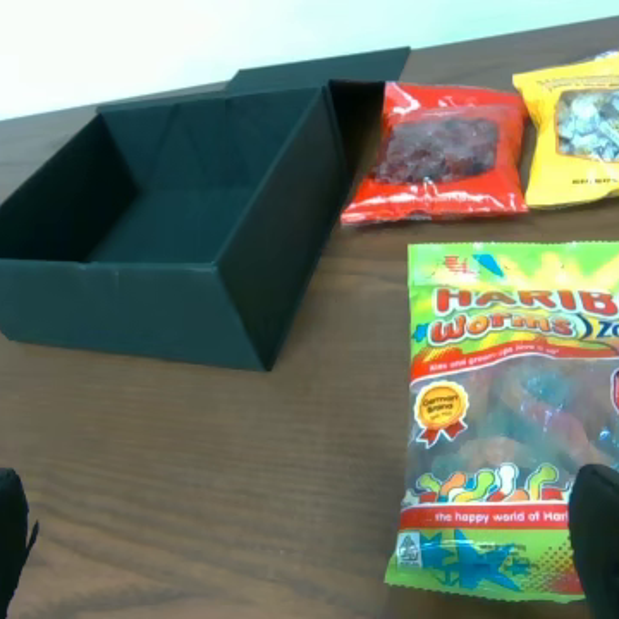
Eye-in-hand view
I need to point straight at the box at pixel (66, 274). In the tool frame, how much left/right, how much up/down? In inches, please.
Aligning the claw with the box at pixel (66, 274) in gripper coordinates takes 4.5 inches to the left and 1.3 inches down.
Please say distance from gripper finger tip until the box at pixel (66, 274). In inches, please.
The fingertips are 9.0 inches from the box at pixel (66, 274).
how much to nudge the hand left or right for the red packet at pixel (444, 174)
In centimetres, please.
Roughly 9.5 centimetres to the right for the red packet at pixel (444, 174).
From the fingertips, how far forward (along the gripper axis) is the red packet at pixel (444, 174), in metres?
0.278 metres from the fingertips.
